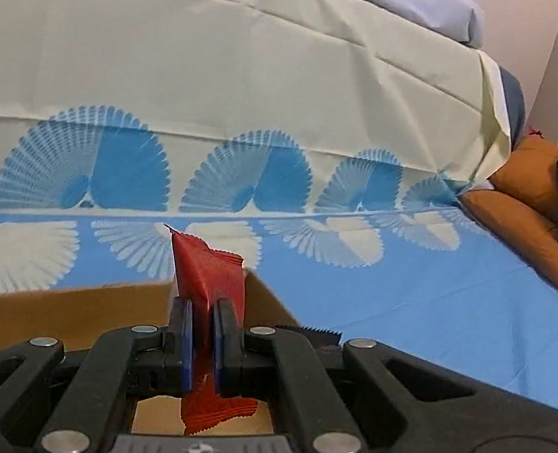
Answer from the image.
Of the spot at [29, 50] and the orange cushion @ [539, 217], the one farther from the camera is the orange cushion @ [539, 217].
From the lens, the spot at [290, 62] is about 29.8 in away.
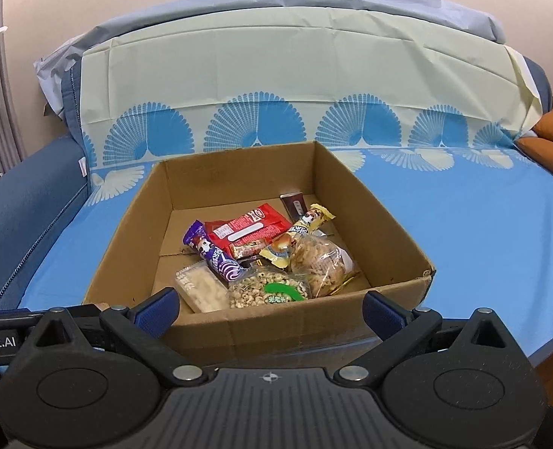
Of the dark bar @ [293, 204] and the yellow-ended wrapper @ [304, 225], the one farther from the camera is the dark bar.
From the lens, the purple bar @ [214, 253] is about 13.3 in away.
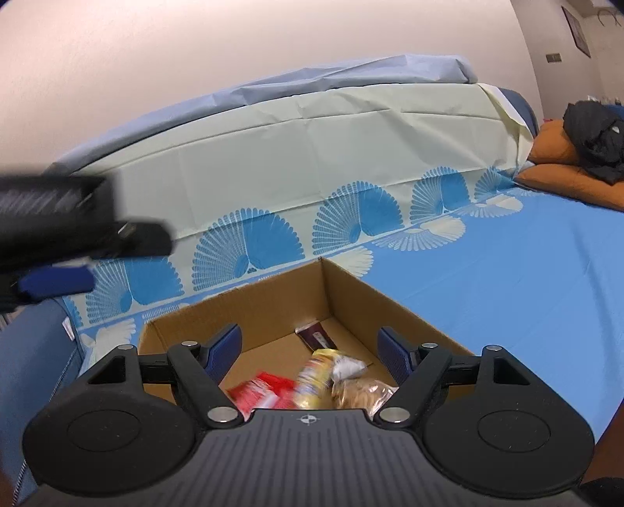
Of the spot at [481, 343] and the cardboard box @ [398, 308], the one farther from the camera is the spot at [481, 343].
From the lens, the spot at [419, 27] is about 33.1 in away.
